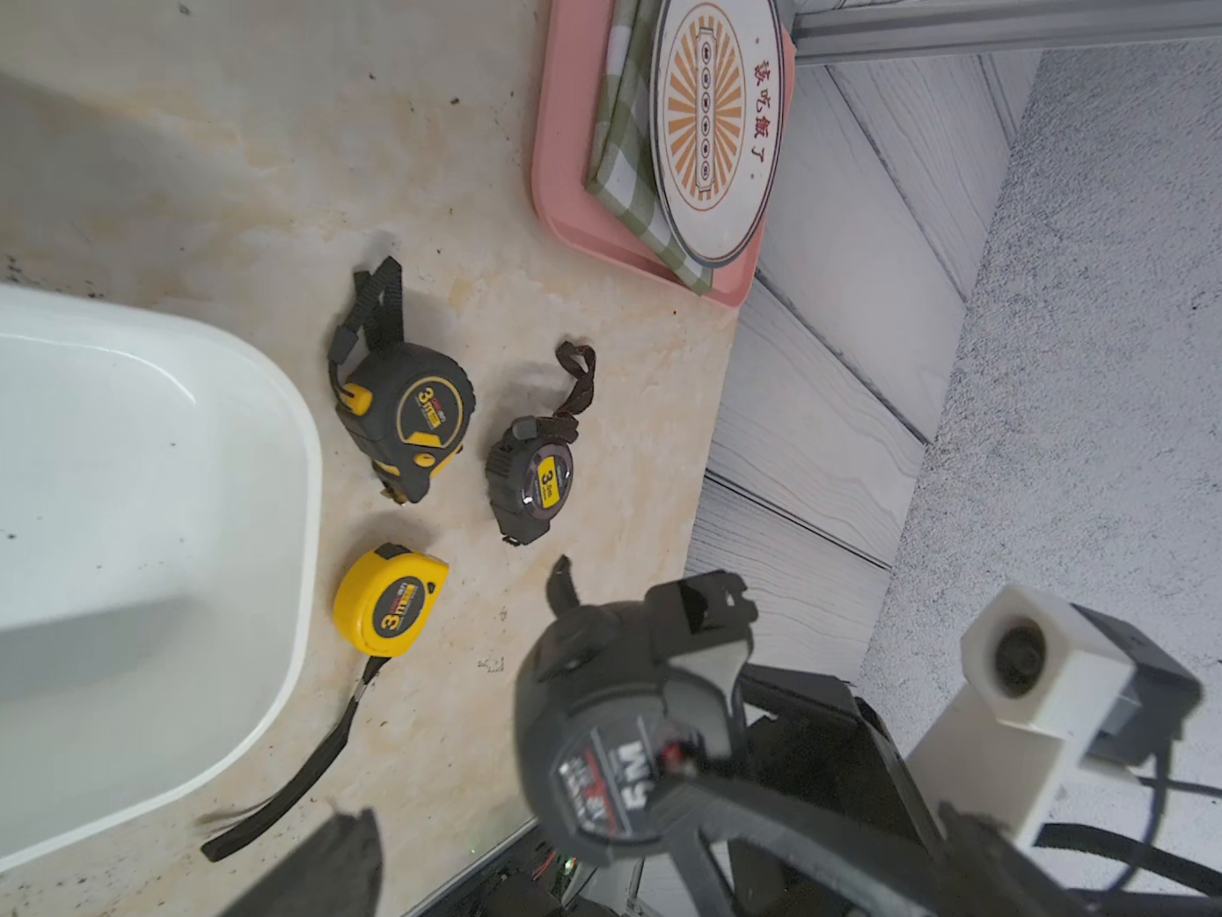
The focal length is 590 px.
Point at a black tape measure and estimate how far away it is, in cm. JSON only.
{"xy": [407, 393], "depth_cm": 29.1}
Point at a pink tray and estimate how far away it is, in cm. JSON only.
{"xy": [577, 221], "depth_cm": 37.9}
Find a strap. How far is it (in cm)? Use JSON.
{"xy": [278, 804], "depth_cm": 32.9}
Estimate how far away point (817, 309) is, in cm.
59.7
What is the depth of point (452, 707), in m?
0.434
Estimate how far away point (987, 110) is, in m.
0.513
